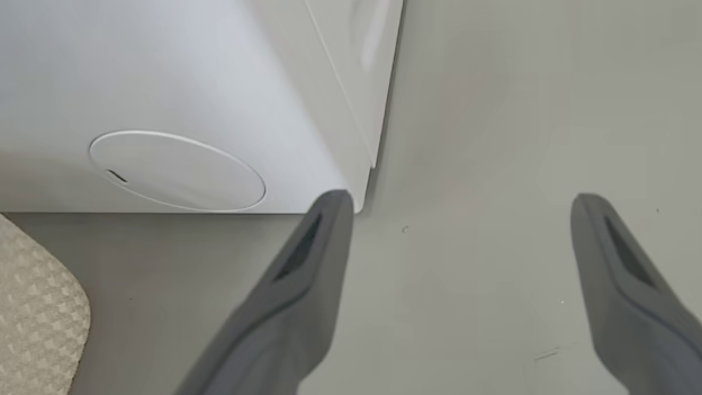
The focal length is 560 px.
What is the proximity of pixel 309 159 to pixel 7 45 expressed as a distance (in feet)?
0.510

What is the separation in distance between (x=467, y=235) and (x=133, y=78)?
0.728 feet

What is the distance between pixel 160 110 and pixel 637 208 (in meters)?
0.295

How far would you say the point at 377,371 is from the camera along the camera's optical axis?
1.150 ft

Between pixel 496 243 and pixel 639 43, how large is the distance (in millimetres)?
207

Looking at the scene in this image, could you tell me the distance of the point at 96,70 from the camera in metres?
0.282

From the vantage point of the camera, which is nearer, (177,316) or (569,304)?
(569,304)

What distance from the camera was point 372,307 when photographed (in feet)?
1.216

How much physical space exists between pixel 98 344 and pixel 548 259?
1.011 ft

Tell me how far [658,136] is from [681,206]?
0.056m

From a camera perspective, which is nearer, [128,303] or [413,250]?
[413,250]

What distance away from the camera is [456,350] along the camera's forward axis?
0.341 meters

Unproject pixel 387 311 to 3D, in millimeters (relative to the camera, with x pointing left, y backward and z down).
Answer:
(-26, -366, 72)

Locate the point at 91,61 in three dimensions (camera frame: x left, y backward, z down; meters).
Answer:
(0.121, -0.276, -0.065)

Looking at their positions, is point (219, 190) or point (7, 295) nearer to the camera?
point (7, 295)

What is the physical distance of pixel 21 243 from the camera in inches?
14.32

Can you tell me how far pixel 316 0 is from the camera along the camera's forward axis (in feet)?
0.946

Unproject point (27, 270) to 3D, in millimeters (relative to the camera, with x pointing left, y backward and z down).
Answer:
(185, -361, 41)

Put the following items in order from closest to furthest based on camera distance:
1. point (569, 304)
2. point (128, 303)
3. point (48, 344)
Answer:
point (569, 304), point (48, 344), point (128, 303)

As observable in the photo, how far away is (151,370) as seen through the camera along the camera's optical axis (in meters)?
0.399

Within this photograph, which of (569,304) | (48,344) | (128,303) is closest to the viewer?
(569,304)

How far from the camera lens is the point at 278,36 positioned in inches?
9.94

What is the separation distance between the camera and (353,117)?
0.359 metres
